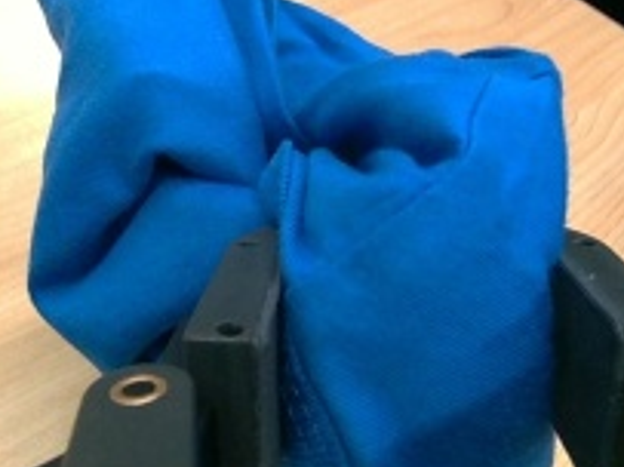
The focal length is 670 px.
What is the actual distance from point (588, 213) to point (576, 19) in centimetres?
19.4

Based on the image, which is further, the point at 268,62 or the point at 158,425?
the point at 268,62

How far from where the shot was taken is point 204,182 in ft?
0.318

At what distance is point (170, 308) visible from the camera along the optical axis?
0.096 m

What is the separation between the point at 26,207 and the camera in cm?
24.6

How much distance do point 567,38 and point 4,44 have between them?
1.083ft

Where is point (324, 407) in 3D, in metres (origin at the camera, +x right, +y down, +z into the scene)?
(0.001, 0.020, 0.077)

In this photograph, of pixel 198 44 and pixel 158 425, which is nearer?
pixel 158 425

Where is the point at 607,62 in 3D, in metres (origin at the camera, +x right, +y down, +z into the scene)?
(0.189, -0.109, 0.420)

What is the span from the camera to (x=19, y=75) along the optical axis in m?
0.289

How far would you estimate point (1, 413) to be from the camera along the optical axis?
0.197 meters

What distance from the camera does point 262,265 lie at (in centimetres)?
8.5

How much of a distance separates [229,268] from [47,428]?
0.461 feet

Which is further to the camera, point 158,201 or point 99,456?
point 158,201

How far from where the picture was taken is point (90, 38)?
11.5 cm

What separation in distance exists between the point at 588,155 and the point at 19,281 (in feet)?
0.916

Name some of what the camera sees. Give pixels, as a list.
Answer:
- fabric (336, 225)

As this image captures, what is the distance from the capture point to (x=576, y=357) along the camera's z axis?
0.082 m
